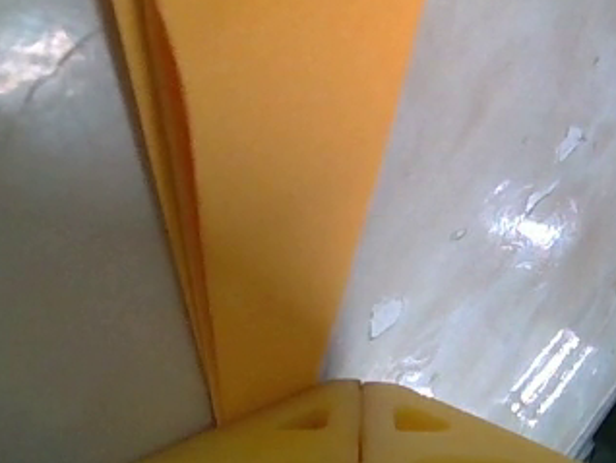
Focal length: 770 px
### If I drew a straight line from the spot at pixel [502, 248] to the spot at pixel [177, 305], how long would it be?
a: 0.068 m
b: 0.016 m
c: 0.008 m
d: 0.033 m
a

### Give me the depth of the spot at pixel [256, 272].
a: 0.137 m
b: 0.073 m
b

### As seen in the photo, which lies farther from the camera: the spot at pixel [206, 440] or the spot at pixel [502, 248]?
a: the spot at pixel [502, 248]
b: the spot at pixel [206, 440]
a

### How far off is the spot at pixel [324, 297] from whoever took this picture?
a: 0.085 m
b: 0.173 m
a

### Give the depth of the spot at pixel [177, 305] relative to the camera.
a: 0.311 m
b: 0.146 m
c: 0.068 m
c

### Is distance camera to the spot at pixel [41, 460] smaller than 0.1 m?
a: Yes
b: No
a

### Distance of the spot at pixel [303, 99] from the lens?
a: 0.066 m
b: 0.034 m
a

